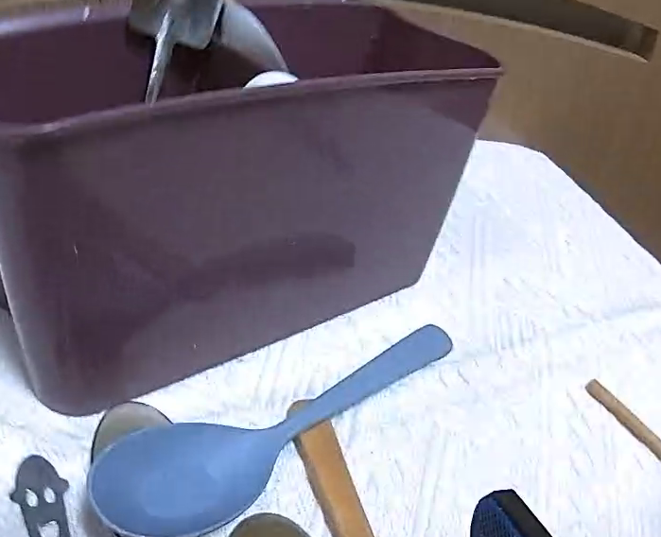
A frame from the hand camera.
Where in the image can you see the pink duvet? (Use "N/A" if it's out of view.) N/A
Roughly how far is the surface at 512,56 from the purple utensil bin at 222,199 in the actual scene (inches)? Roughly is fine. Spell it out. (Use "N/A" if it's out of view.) Twelve inches.
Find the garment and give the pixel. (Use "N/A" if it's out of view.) N/A
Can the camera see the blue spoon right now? Yes.
